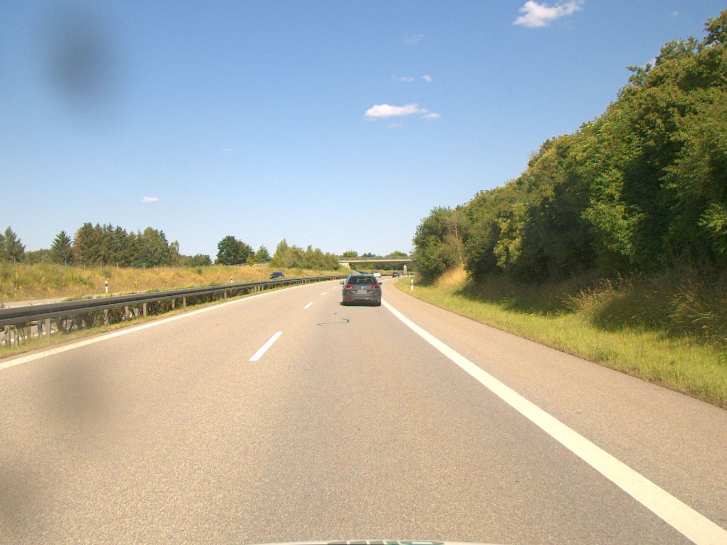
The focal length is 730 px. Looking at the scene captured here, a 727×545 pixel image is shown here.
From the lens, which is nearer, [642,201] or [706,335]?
[706,335]

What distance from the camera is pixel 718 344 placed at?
615 inches

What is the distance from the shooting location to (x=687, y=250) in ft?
67.2

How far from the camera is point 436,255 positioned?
75.0 meters

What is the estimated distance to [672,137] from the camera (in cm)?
2138

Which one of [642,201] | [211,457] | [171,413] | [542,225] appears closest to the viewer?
[211,457]

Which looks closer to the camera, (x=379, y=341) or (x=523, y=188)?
(x=379, y=341)

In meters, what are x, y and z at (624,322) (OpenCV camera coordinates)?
(7.27, 1.34, 20.60)

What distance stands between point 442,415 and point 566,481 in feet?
7.97

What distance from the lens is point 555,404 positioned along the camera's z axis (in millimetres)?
8751

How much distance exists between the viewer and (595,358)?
44.3 feet

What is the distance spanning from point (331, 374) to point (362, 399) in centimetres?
197

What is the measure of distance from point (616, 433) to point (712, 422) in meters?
1.37

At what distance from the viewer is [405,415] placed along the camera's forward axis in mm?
7806

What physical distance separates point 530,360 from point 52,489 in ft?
31.2

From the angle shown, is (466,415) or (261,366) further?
(261,366)

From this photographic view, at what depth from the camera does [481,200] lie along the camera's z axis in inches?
3101

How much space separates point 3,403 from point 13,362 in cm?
376

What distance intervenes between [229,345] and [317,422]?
7467 mm

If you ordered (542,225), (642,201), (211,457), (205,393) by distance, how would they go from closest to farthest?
(211,457)
(205,393)
(642,201)
(542,225)

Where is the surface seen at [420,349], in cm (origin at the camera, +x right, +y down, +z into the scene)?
(112, 147, 1460)

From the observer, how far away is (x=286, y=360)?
41.1ft

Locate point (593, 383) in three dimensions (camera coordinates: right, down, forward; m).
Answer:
(3.24, 1.49, 10.45)
